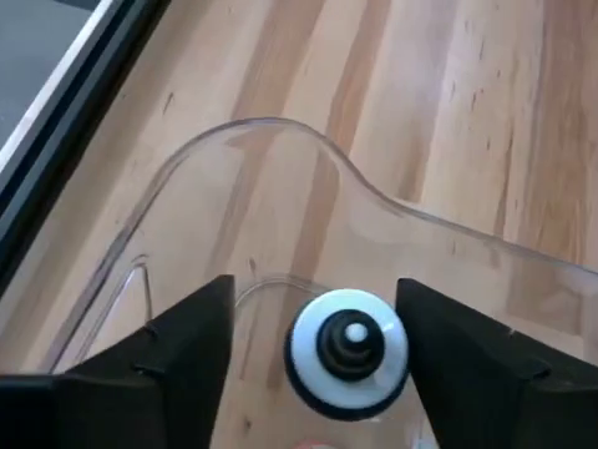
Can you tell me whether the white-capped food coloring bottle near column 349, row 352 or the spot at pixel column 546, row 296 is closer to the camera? the white-capped food coloring bottle near column 349, row 352
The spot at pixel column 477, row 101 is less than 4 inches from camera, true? nope
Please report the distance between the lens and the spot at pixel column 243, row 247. 204 millimeters
